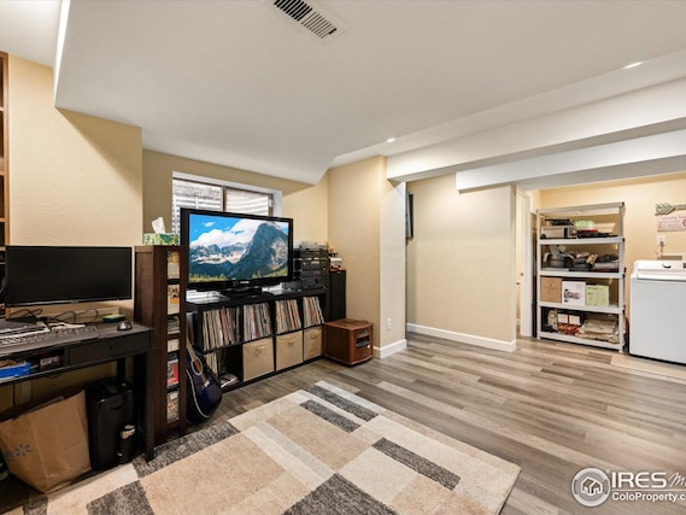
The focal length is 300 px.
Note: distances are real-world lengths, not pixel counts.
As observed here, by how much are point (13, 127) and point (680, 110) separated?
4.39 m

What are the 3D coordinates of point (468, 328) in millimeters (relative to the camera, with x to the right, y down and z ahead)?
(1708, 974, 4209)

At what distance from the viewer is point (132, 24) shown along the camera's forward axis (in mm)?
1338

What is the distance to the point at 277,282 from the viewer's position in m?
3.24

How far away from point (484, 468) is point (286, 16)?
8.39ft

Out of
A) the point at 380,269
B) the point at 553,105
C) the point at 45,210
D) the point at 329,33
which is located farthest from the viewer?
the point at 380,269

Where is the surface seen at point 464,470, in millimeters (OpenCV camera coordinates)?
(694, 1223, 1760)

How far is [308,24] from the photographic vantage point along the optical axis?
1.38 meters

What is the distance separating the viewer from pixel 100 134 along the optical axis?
2.16m

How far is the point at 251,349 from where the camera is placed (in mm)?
2852

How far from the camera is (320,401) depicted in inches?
99.8

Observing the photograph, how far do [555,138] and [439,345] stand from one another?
8.83 feet

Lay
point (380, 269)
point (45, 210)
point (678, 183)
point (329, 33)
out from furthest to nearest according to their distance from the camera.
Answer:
point (678, 183), point (380, 269), point (45, 210), point (329, 33)

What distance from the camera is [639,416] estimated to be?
2.39m

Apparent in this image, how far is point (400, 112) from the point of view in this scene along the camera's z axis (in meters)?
2.26

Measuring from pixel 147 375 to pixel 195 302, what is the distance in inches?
36.5

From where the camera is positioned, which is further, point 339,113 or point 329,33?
point 339,113

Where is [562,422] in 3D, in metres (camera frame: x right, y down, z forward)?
(1.62, 1.22, 2.29)

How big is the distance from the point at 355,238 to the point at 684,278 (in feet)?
12.0

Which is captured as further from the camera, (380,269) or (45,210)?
(380,269)

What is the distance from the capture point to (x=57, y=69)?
1.76 metres

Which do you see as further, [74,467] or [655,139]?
[655,139]

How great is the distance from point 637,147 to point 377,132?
250 centimetres
